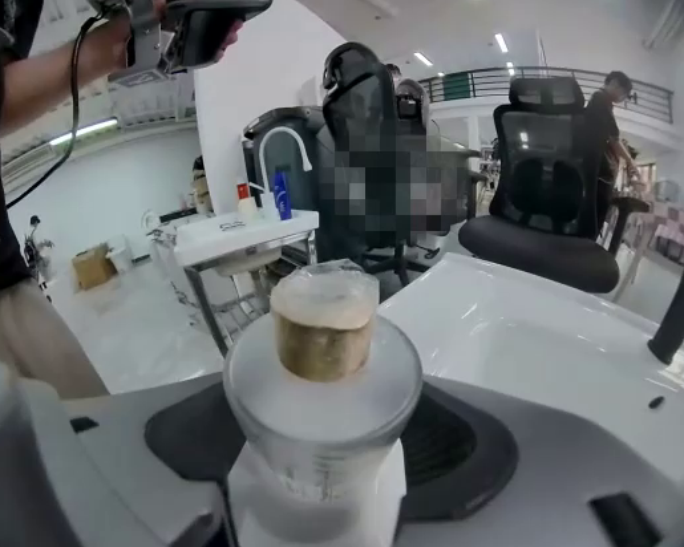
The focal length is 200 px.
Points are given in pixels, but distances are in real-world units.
Operator: Pixel 222,298 from pixel 145,313, distance? Round it. Tell me briefly.
Robot: approx 41 inches
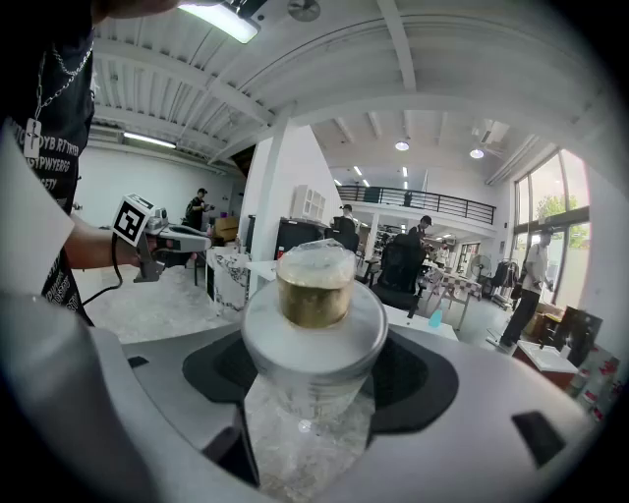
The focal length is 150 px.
Operator: Pixel 395,191 from pixel 404,150, distance? Round it. Tell me briefly.
Robot: approx 82 inches
